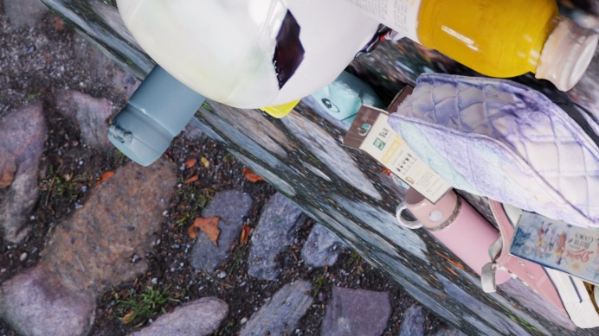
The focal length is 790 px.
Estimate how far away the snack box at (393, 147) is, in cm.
83.5
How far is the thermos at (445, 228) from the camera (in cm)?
111.1
